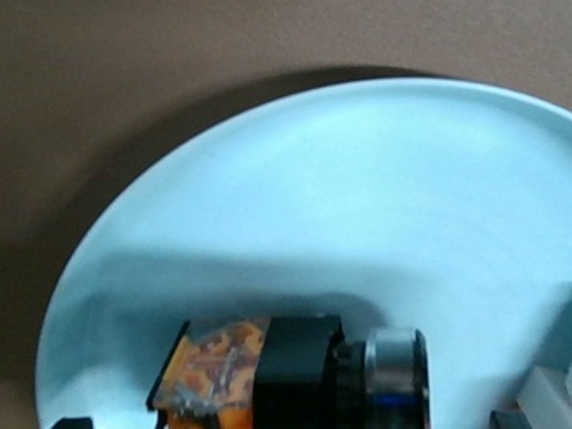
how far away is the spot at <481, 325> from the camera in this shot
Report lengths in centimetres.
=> roughly 19.5 cm
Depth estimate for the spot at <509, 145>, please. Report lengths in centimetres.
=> roughly 16.7 cm
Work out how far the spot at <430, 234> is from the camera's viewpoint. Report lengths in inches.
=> roughly 7.1 in
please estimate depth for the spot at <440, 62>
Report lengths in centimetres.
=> roughly 16.0 cm
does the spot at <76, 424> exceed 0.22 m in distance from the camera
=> no
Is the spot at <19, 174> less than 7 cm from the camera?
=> no
